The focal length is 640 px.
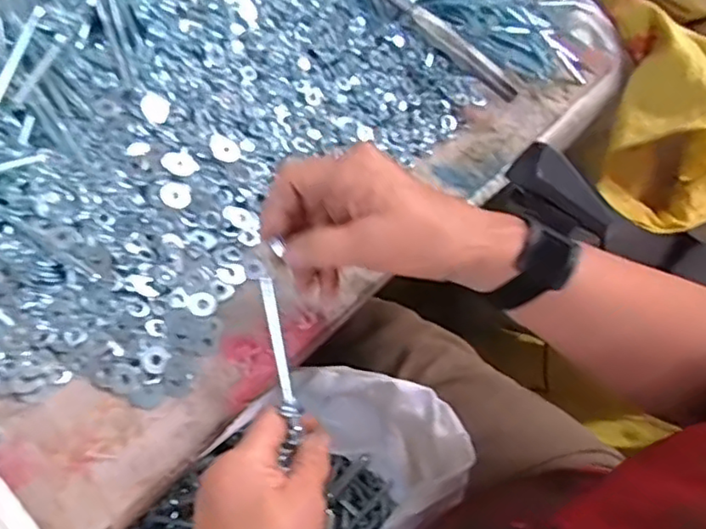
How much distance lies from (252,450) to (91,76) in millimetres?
338

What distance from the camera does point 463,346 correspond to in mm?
663

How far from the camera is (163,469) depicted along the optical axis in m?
0.391

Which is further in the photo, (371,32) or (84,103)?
(371,32)

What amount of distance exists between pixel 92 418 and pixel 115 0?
355mm

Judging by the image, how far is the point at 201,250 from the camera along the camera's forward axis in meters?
0.473

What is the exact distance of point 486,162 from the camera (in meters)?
0.563

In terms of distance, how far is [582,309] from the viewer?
0.387 m

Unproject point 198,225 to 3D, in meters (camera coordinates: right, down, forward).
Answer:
(-0.118, -0.029, 0.478)

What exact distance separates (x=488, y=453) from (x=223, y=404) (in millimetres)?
238

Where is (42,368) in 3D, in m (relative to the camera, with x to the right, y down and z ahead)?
(-0.208, 0.070, 0.410)

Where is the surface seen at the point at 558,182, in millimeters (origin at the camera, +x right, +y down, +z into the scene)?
(123, -48, 396)

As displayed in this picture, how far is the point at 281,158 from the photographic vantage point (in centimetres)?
52.5

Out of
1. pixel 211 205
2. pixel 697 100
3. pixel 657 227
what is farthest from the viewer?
pixel 657 227

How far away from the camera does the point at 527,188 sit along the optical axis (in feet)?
1.310

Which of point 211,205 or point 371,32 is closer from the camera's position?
point 211,205

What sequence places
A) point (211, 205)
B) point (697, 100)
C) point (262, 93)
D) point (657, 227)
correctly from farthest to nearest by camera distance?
1. point (657, 227)
2. point (697, 100)
3. point (262, 93)
4. point (211, 205)

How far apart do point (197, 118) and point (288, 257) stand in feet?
0.603

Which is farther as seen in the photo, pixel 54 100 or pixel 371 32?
pixel 371 32

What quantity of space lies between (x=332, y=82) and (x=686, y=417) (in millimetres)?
377

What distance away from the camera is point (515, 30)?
60.8cm

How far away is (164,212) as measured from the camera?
18.51 inches

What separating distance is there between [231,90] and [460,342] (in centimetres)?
33.8
